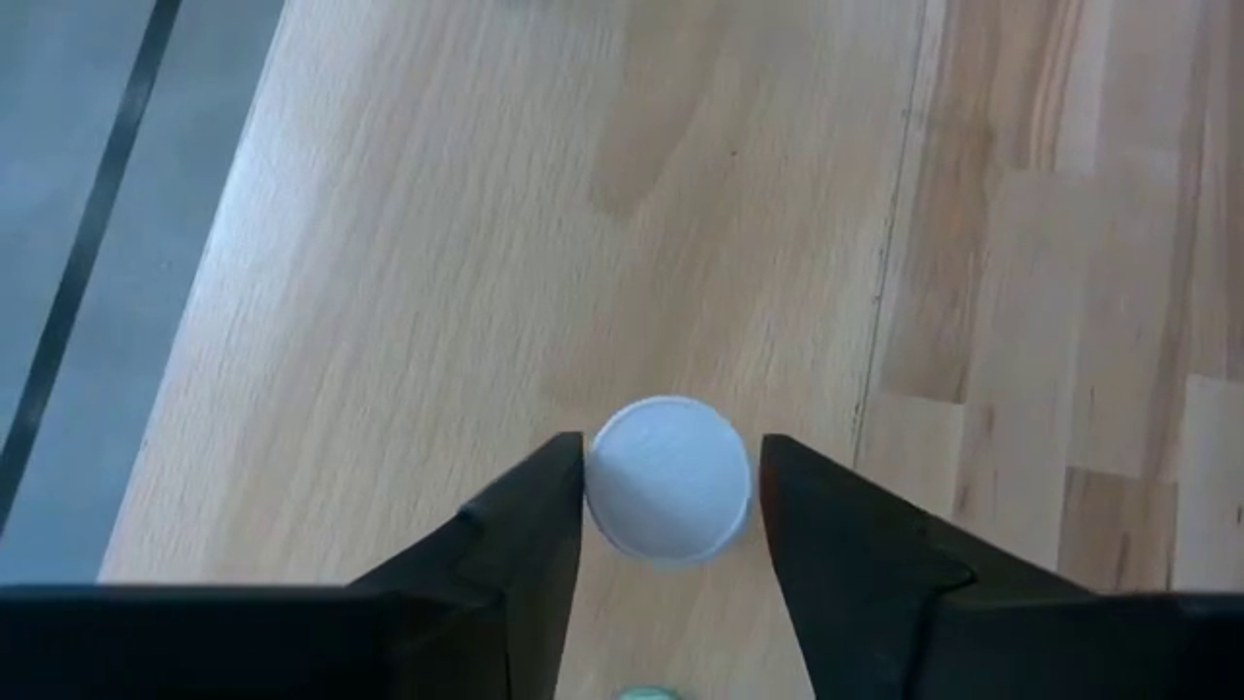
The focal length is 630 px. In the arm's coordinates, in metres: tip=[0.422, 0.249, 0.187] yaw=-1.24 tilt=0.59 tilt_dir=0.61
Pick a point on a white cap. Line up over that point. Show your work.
White cap: at (667, 477)
Going straight down, the gripper lands at: (684, 464)
Offset right in the image: about -0.001 m
Offset up in the image: about -0.003 m
Image right, in the arm's axes = (cos(yaw), sin(yaw)) = (cos(-1.24), sin(-1.24)) = (0.325, -0.946)
Image up, in the arm's axes = (-sin(yaw), cos(yaw)) = (0.946, 0.325)
Move = offset right * image right + offset up * image up = -0.001 * (0.325, -0.946) + (-0.003) * (0.946, 0.325) = (-0.003, 0.000) m
Target = tip + move = (0.422, 0.249) + (-0.003, 0.000) = (0.419, 0.249) m
Length of the move = sqrt((-0.003)^2 + 0.000^2) = 0.003 m
Lined up to begin with (within 0.02 m)? 0.003 < 0.02, so yes
